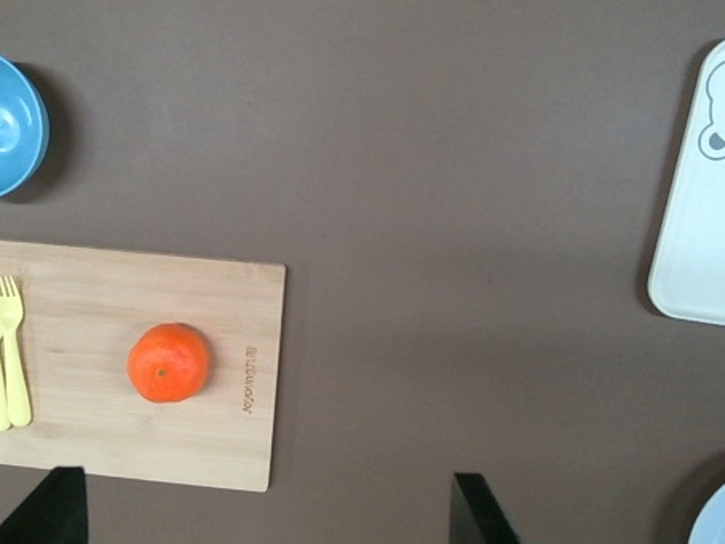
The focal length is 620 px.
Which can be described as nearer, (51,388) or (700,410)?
(51,388)

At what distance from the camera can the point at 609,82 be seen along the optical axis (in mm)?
602

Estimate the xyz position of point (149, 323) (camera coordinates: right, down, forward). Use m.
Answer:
(-0.213, 0.051, 0.601)

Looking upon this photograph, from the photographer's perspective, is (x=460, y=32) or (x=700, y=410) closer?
(x=460, y=32)

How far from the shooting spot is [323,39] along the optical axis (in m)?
0.580

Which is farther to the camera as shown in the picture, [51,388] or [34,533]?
[51,388]

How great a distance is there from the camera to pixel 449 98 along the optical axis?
23.44 inches

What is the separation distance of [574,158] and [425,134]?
5.68 inches

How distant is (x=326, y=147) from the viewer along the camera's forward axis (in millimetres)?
596

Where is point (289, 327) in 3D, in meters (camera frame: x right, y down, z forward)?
(-0.074, 0.056, 0.622)

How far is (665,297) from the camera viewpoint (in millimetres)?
629

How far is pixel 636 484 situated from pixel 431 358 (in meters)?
0.256

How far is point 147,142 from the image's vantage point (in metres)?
0.585

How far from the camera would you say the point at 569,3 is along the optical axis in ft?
1.931

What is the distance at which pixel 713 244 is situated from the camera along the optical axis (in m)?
0.627

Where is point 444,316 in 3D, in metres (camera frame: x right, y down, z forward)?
(0.081, 0.045, 0.628)

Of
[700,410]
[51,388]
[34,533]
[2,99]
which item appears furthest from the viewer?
[700,410]

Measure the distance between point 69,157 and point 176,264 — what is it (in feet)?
0.489

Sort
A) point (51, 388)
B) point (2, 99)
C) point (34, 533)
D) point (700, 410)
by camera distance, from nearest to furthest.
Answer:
point (34, 533) → point (2, 99) → point (51, 388) → point (700, 410)

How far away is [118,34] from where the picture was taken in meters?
0.568

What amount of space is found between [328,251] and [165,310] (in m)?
0.172

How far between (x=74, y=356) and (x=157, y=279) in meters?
0.119

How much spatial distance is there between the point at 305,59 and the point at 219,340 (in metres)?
0.285
